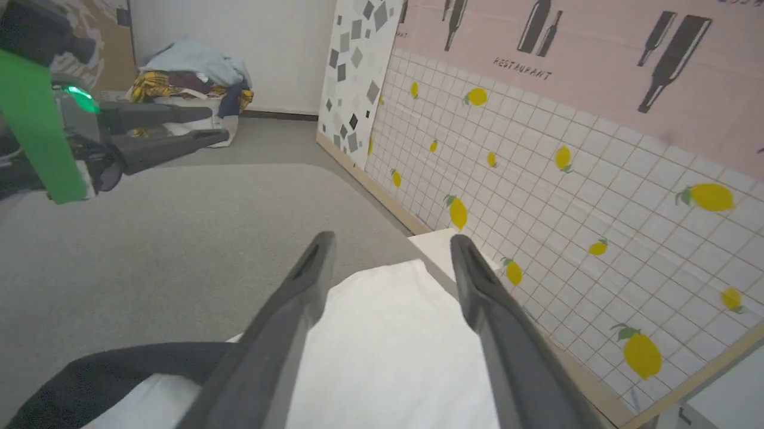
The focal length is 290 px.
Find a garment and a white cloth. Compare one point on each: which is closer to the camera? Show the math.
Garment: at (184, 55), depth ~ 140.9 cm
White cloth: at (394, 373), depth ~ 27.5 cm
Compare the depths: 27.5 < 140.9
Answer: white cloth
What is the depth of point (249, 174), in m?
0.546
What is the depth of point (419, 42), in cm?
107.7
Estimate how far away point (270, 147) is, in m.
1.698
